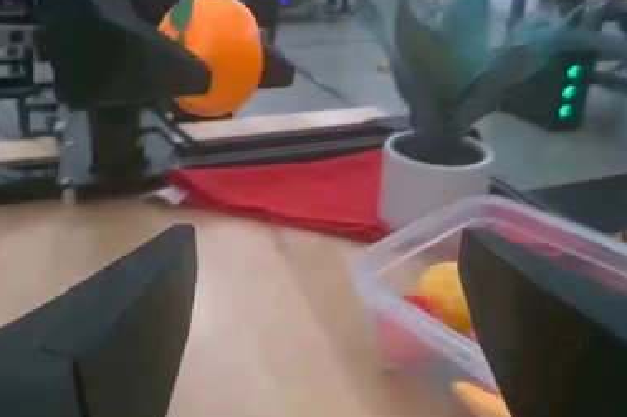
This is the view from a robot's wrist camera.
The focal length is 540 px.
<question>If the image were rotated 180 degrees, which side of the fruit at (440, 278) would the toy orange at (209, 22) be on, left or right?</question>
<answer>right</answer>
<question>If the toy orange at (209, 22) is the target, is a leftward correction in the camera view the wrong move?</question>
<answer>no</answer>
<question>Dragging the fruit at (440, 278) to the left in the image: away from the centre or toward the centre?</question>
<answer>toward the centre</answer>
